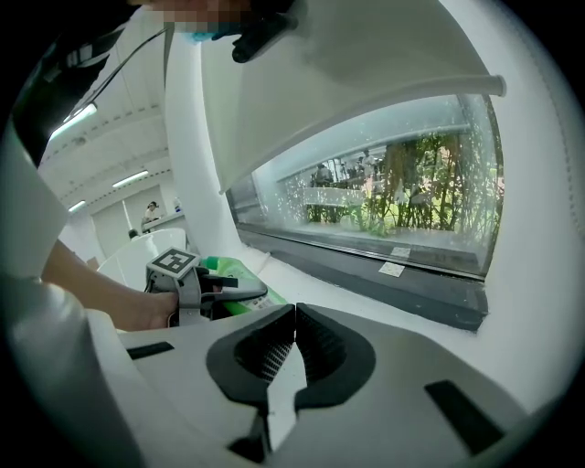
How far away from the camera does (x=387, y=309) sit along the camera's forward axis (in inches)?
7.76

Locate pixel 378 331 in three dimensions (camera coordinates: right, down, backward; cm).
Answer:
(4.6, 5.2, -5.8)

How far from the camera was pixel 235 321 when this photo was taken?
0.07 meters

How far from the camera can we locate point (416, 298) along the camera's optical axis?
6.41 inches

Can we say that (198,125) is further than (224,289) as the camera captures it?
Yes

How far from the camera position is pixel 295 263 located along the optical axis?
1.261 ft

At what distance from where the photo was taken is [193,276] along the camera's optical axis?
0.16 m

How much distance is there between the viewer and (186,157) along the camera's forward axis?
0.48 meters

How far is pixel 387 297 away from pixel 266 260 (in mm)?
390

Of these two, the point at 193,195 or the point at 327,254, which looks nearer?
the point at 327,254

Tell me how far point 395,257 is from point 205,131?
2.788 feet

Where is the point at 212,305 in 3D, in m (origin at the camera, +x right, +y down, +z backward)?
(-0.122, 0.108, -0.178)

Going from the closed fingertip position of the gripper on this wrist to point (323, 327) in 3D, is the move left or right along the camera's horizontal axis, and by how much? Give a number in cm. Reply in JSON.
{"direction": "right", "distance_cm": 2.4}

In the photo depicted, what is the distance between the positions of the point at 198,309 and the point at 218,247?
53.8cm

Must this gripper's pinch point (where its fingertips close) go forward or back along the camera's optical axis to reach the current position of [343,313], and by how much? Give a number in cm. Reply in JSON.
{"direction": "back", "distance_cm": 2.4}

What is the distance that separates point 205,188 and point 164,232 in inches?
21.68

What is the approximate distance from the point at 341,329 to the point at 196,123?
842 mm

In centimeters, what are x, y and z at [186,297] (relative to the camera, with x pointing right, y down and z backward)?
(-13.2, 7.8, -13.7)

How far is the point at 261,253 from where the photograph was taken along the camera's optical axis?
54.9 cm

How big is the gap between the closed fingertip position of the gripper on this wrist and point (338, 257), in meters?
0.23

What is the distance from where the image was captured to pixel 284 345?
3.41 inches

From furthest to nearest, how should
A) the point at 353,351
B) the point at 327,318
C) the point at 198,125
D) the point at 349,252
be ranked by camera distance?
the point at 198,125
the point at 349,252
the point at 327,318
the point at 353,351

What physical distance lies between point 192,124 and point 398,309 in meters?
0.95

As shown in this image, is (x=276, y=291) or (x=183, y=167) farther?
(x=183, y=167)

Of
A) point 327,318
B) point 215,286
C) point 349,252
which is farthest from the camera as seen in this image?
point 349,252

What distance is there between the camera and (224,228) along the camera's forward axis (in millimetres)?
626

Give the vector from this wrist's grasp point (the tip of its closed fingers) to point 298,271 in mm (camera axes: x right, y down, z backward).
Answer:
(22, 52, -271)
